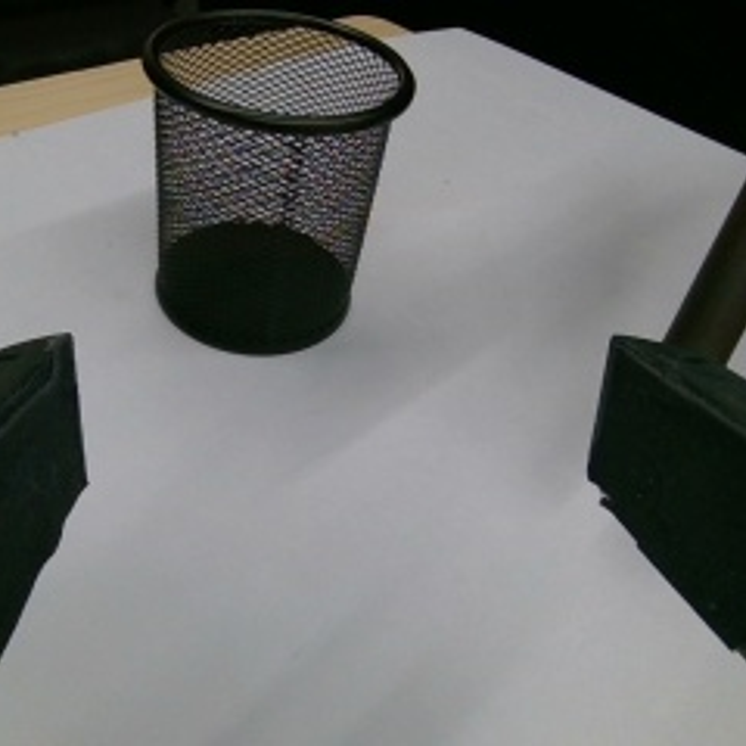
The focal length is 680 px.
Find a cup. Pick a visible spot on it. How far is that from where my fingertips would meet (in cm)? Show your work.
Where the fingertips would meet: at (355, 385), depth ~ 11.2 cm
Cup: at (281, 188), depth ~ 21.4 cm
Ahead = object depth - fingertip depth = 21.4 - 11.2 = 10.2 cm
Right of the fingertips ~ -1.4 cm
Down from the fingertips ~ -6.1 cm
Total distance = sqrt(ahead**2 + right**2 + down**2) = sqrt(10.2**2 + (-1.4)**2 + (-6.1)**2) = 12.0 cm
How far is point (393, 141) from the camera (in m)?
0.403
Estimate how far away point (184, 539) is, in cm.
20.7
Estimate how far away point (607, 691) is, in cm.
19.0
